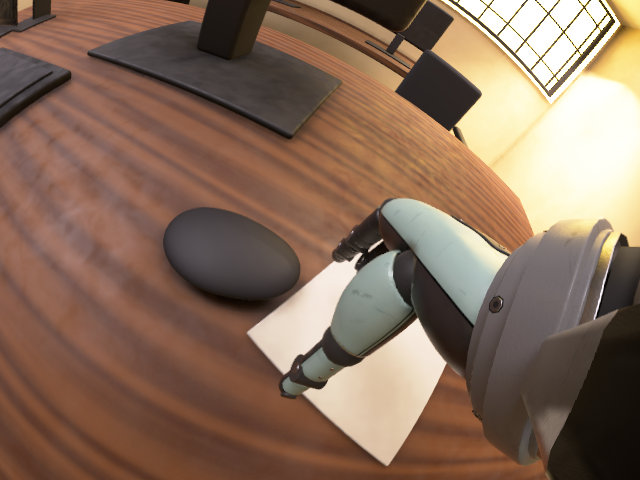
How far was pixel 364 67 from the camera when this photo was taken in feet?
7.090

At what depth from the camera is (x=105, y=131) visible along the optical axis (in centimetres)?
23.9

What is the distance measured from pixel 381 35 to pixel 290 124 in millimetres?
2395

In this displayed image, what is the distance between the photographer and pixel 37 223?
0.491ft

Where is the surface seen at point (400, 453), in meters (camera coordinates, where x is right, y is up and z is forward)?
(0.085, -0.226, 0.196)

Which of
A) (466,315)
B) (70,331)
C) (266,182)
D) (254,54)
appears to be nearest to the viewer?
(466,315)

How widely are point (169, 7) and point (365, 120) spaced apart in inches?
37.50

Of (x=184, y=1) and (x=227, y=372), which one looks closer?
(x=227, y=372)

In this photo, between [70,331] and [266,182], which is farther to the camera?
[266,182]

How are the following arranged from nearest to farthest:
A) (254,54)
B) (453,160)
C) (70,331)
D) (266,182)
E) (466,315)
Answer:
(466,315) < (70,331) < (266,182) < (254,54) < (453,160)

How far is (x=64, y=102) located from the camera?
222mm

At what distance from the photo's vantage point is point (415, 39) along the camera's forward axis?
1.261m

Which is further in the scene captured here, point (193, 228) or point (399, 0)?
point (399, 0)

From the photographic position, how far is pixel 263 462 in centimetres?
15.2

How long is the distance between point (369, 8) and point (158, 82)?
0.381 m

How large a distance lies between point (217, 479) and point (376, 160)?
0.507 meters

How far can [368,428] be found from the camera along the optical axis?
0.199 metres

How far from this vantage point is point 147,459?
0.113 m

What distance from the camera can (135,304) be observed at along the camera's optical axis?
176 millimetres

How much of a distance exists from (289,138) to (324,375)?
341 millimetres

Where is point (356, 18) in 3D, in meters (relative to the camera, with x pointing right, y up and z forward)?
(0.347, 2.109, 1.786)

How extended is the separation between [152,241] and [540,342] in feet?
0.882

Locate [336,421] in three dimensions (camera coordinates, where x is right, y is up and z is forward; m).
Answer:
(0.015, -0.165, 0.193)
